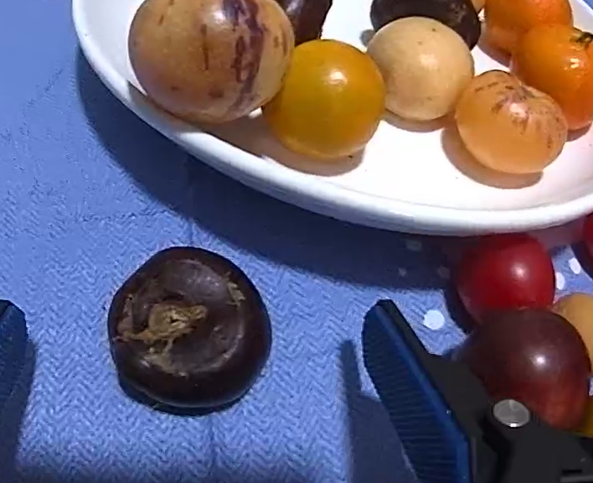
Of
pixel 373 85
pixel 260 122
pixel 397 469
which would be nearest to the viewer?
pixel 397 469

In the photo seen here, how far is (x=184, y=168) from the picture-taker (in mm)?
170

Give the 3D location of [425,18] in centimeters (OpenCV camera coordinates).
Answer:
(5.1, -8.1, 17.7)

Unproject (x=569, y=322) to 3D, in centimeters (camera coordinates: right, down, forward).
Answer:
(7.8, 2.4, 13.0)

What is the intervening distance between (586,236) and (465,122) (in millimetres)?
63

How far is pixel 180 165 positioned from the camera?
0.170m

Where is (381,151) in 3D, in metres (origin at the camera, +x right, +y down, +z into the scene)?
(0.030, -0.030, 0.177)

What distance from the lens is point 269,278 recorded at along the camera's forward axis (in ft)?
0.494

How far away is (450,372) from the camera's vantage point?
9.3 centimetres

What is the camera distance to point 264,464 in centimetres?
12.0

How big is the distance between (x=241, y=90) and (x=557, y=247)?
130 mm

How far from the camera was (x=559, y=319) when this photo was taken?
0.385ft

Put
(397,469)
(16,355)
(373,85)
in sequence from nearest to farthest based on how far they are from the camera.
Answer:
(16,355), (397,469), (373,85)

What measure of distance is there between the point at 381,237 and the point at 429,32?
0.075 metres

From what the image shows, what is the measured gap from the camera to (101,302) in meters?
0.138

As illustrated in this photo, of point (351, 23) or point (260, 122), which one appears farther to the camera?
point (351, 23)

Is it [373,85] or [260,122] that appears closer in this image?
[373,85]

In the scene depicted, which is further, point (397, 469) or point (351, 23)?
point (351, 23)

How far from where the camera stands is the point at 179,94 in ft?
0.388

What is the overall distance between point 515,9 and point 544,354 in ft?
0.534

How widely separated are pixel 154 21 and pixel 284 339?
0.090m

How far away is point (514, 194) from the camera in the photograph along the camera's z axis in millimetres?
170

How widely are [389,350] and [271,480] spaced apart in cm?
4.5
